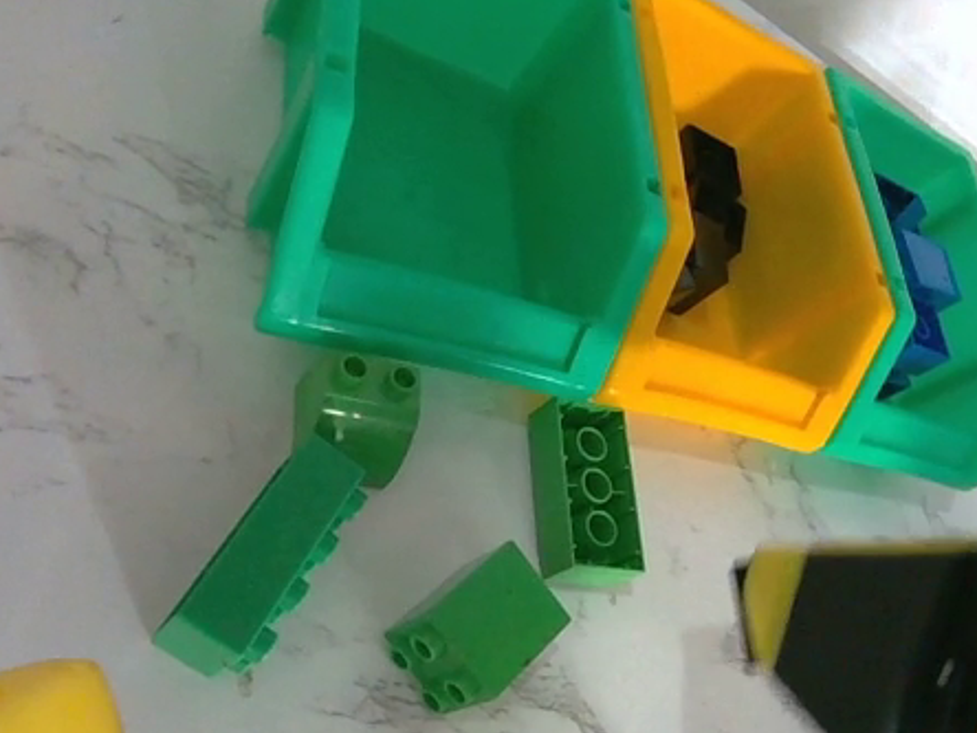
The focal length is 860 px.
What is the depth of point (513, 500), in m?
0.311
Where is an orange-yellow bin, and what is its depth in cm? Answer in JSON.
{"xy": [815, 326], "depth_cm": 37.7}
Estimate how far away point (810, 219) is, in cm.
39.1
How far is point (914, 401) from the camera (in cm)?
46.9
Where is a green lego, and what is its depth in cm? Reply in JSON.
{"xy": [487, 624], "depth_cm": 25.0}
